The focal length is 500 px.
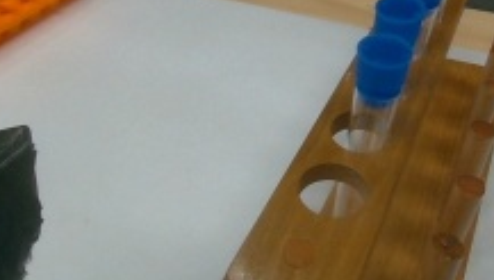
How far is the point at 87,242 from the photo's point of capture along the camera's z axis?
0.26 meters

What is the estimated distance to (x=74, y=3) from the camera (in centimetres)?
45.5

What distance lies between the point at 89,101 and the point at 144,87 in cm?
3.9

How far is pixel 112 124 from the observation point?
1.064 feet

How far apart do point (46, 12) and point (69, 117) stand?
0.536 ft

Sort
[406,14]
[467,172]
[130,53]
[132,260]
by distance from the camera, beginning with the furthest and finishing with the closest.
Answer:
[130,53] → [132,260] → [467,172] → [406,14]

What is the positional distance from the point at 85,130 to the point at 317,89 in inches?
6.17

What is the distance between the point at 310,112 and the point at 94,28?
0.21 metres

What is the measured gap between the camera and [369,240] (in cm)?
14.8

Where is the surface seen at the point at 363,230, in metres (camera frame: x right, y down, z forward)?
(0.034, 0.027, 0.150)

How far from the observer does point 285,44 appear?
1.246 feet

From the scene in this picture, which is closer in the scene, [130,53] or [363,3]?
[130,53]

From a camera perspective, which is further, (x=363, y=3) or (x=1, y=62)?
(x=363, y=3)

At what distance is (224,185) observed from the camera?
0.916ft

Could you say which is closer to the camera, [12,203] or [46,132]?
[12,203]

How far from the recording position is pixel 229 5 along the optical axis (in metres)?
0.43

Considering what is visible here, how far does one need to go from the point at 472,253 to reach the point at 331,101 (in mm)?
111

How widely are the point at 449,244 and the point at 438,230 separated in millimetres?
38

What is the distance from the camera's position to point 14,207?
77 millimetres

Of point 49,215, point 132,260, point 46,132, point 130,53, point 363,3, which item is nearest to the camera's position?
point 132,260

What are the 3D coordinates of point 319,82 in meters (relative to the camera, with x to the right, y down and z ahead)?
(0.050, -0.039, 0.341)

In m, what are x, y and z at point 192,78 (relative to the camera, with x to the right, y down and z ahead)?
(-0.040, -0.045, 0.355)

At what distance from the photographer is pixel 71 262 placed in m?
0.25
